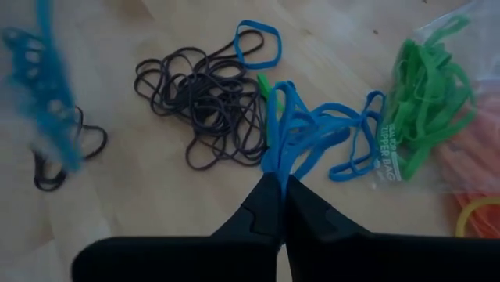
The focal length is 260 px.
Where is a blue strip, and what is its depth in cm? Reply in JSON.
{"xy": [252, 66], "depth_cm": 25.5}
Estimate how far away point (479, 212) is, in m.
0.167
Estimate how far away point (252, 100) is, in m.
0.239
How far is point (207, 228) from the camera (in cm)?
19.8
